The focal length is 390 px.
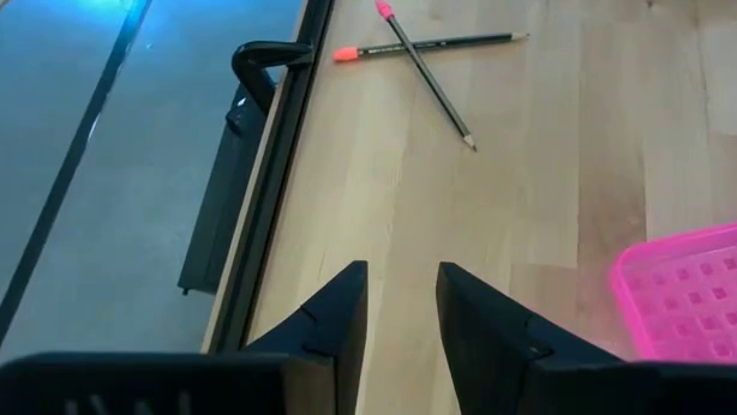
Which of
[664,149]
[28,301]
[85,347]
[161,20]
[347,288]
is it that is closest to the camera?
[347,288]

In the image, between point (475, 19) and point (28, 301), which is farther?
point (28, 301)

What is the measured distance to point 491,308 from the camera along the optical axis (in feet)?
0.24

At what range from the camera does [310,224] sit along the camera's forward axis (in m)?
0.33

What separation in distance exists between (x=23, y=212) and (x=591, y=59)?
73.30 inches

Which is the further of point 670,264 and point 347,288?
point 670,264

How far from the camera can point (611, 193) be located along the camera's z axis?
0.30 m

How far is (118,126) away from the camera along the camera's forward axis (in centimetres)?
152.6

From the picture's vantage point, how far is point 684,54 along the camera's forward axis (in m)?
0.33

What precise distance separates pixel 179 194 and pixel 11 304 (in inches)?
26.41

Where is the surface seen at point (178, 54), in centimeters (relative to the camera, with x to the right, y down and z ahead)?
(-79.2, -63.7, 161.7)

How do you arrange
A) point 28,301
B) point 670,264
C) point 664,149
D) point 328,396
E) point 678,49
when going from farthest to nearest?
point 28,301
point 678,49
point 664,149
point 670,264
point 328,396

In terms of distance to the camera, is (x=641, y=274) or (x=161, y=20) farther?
(x=161, y=20)

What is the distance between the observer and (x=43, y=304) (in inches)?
51.02

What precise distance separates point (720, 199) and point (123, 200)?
5.264 ft

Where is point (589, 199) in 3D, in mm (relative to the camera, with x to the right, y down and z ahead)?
(172, -6, 300)

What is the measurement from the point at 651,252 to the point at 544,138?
0.12 meters

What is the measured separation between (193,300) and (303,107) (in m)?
1.06

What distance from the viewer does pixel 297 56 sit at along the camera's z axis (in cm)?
36.2

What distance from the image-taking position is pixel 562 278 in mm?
283

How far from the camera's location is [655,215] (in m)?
0.29

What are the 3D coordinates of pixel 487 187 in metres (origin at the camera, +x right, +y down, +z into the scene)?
(0.097, -0.016, 0.316)

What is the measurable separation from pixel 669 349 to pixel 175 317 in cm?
127.7
